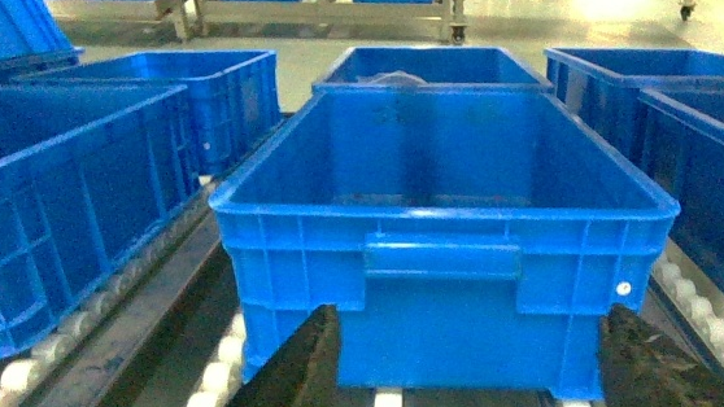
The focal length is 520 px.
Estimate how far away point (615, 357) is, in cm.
9.0
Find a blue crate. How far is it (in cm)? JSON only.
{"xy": [427, 183], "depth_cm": 77.0}
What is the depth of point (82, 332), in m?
0.504
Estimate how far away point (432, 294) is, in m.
0.362
